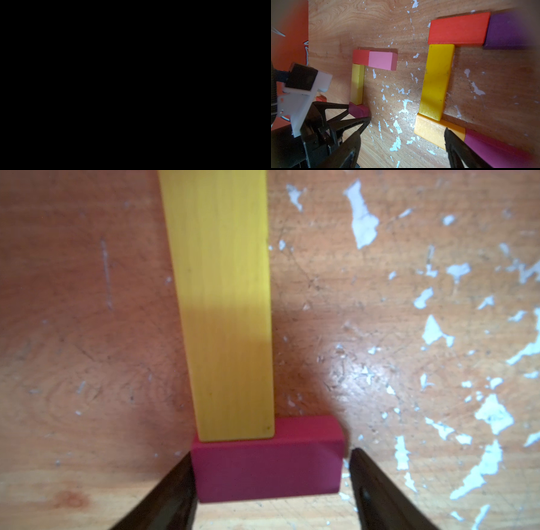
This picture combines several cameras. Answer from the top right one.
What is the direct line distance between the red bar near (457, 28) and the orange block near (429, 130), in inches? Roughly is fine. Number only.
5
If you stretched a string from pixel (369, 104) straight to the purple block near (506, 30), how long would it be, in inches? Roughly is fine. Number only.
9
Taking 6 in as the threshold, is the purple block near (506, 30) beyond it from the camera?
No.
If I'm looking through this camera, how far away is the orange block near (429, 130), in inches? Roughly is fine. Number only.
5
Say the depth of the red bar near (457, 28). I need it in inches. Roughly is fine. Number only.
4
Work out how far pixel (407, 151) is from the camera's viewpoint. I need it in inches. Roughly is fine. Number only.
6
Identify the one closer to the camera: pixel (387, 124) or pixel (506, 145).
pixel (506, 145)
